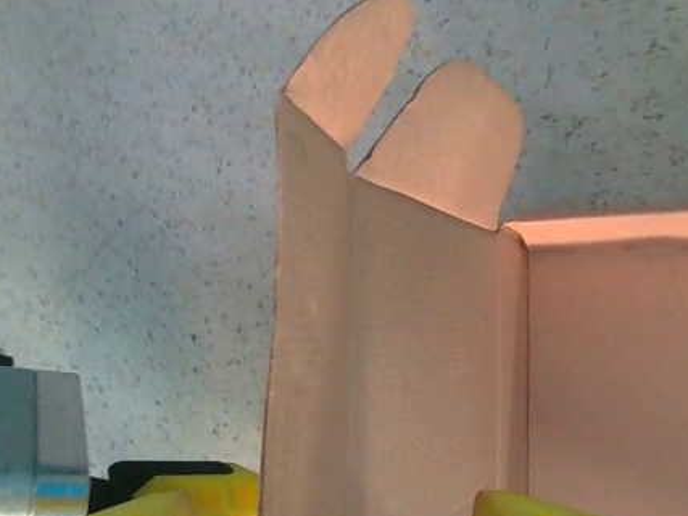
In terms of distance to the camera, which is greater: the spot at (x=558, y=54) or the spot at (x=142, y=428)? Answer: spot at (x=142, y=428)
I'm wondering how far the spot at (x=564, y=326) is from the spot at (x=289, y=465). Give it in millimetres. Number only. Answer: 172
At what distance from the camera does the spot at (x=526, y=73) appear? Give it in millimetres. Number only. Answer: 269
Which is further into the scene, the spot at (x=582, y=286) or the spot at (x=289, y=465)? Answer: spot at (x=582, y=286)
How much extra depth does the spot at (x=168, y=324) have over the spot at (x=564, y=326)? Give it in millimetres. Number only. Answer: 71
